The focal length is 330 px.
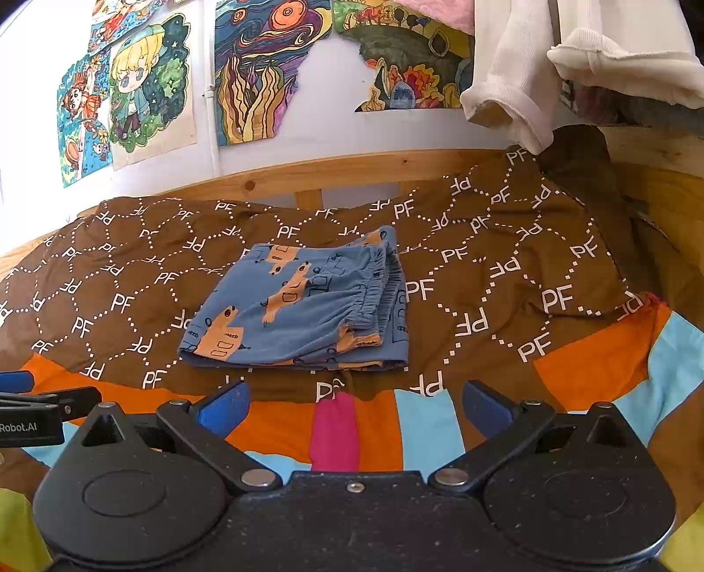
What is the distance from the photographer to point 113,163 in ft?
1.992

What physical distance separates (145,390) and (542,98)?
54.8cm

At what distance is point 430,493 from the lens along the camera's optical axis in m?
0.052

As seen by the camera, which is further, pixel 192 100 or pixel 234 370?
pixel 192 100

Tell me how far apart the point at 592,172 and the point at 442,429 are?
15.67 inches

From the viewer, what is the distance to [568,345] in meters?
0.237

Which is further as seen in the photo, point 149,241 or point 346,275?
point 149,241

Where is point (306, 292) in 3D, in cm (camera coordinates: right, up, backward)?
(-5.1, 1.2, -33.6)

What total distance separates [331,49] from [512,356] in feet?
2.079

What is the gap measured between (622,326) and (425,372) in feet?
0.613

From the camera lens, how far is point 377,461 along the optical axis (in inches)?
7.88

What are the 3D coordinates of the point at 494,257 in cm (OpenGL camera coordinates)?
(15.0, 5.1, -33.4)

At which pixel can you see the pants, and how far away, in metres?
[303,308], 0.320 metres

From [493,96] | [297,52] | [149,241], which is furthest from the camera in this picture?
[297,52]

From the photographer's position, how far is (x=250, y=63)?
1.709ft

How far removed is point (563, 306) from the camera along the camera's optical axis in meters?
0.261

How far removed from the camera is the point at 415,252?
40.2cm

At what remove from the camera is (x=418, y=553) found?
38 millimetres
